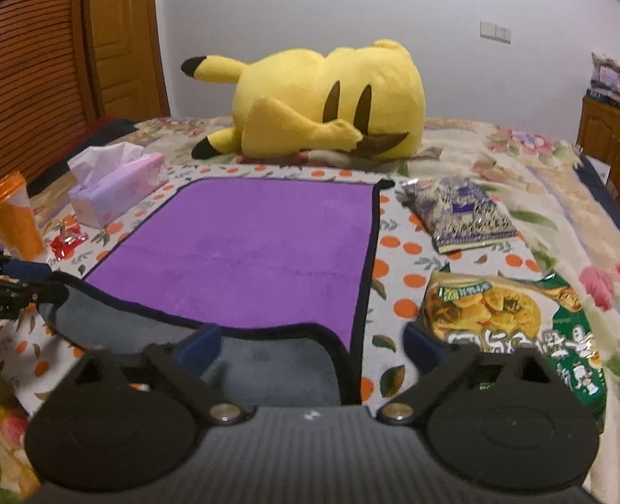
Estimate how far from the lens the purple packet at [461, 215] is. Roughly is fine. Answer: 287 millimetres.
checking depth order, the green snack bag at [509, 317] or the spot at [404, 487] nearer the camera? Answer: The spot at [404, 487].
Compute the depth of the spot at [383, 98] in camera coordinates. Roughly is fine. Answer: 435 millimetres.
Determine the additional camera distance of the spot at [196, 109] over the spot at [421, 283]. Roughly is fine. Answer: 1455 millimetres.
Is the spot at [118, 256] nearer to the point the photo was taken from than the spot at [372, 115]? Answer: Yes.
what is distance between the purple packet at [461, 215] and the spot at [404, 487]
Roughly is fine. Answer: 304 millimetres.
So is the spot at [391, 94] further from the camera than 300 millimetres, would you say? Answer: Yes.
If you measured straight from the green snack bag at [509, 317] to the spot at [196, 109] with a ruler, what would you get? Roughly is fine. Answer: 2041 millimetres.
